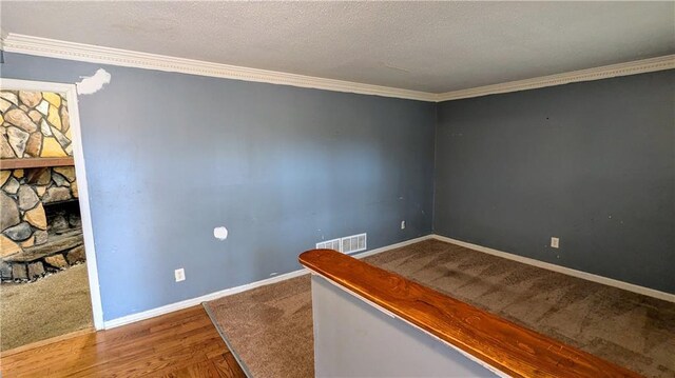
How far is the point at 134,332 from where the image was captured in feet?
7.98

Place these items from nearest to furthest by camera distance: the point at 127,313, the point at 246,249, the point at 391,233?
the point at 127,313 → the point at 246,249 → the point at 391,233

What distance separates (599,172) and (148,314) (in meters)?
4.46

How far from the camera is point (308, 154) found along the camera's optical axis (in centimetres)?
337

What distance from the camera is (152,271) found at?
262 cm

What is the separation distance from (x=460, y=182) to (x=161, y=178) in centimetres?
365

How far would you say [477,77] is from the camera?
10.7 feet

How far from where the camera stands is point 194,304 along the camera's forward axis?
111 inches

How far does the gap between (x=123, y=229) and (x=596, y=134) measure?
14.6 ft

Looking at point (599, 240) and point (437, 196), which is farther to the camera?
point (437, 196)

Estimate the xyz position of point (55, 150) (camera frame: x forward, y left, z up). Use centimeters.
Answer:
(401, 368, 51)

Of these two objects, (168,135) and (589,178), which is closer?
(168,135)

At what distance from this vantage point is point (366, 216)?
3.97 metres

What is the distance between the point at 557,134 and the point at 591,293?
165cm

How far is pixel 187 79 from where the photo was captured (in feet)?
8.58

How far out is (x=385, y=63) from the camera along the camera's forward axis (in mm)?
2695

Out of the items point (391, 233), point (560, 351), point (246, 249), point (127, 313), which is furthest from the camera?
point (391, 233)

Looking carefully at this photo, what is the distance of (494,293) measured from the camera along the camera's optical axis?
117 inches

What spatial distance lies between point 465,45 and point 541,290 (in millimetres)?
2441

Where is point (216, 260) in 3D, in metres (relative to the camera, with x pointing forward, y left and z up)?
(2.93, 1.15, -0.68)

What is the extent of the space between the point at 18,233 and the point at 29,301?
4.17 feet

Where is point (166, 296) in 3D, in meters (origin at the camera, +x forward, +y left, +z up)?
(2.71, 1.51, -0.95)

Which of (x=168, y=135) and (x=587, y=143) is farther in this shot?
(x=587, y=143)
